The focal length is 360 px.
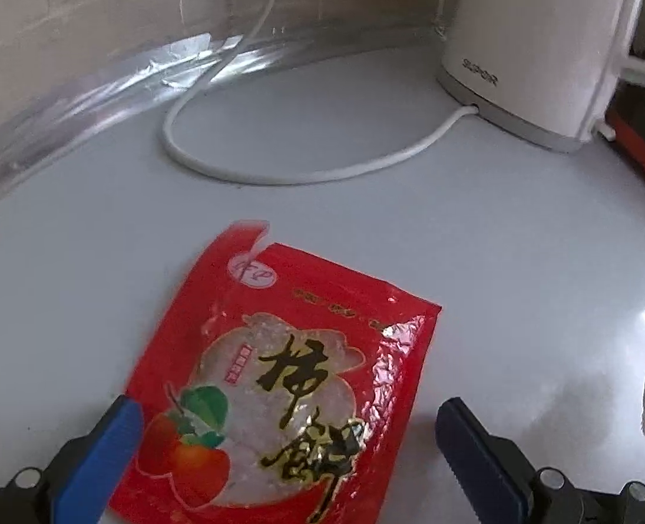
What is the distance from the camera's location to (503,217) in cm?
17.7

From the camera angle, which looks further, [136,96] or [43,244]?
[136,96]

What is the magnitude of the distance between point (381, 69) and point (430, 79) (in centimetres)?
4.3

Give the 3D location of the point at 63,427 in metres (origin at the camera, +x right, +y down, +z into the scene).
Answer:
(-0.092, 0.057, 0.095)

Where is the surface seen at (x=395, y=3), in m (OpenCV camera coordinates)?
(0.083, -0.277, 0.309)

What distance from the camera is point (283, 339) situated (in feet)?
0.378

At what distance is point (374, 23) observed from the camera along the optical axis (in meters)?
0.311

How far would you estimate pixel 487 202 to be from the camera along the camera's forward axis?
0.182m

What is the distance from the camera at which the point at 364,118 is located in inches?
8.69

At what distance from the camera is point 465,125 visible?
23.5 centimetres

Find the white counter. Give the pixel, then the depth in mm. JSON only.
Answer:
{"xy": [1, 288], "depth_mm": 125}

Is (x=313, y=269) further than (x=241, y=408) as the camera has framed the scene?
Yes

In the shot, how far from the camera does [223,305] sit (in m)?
0.122

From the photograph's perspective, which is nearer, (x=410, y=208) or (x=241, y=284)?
(x=241, y=284)

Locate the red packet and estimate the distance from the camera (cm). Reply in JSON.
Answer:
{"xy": [278, 429], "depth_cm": 9.8}

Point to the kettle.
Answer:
(549, 29)

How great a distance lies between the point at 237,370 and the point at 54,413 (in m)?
0.074

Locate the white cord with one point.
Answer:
(295, 176)

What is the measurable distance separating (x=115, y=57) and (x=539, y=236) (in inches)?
11.07

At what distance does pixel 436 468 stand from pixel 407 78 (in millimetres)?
281

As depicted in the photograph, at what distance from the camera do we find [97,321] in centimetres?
12.2
